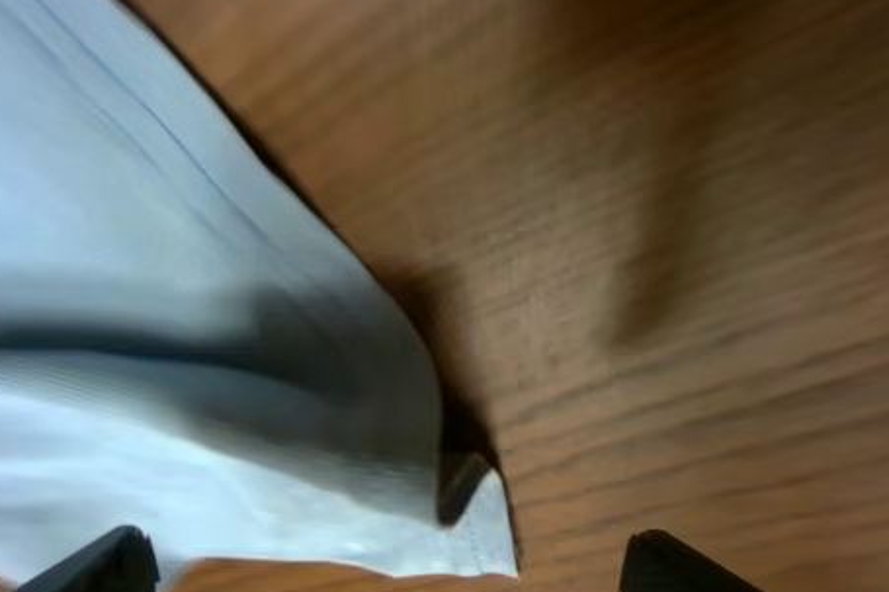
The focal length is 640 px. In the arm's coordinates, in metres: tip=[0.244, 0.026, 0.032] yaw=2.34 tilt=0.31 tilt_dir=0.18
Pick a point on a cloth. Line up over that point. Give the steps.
Cloth: at (94, 348)
Spot straight below the gripper: (421, 386)
Error right in the image ≈ -0.069 m
Error up in the image ≈ 0.000 m
Image right, in the arm's axes = (cos(yaw), sin(yaw)) = (cos(2.34), sin(2.34)) = (-0.696, 0.718)
Image up, in the arm's axes = (-sin(yaw), cos(yaw)) = (-0.718, -0.696)
Move = error right * image right + error up * image up = -0.069 * (-0.696, 0.718) + 0.000 * (-0.718, -0.696) = (0.048, -0.050) m
Target = tip + move = (0.244, 0.026) + (0.048, -0.050) = (0.292, -0.024) m
Length of the move = sqrt(0.048^2 + (-0.050)^2) = 0.069 m
Lined up already (within 0.02 m)? 0.069 >= 0.02, so no
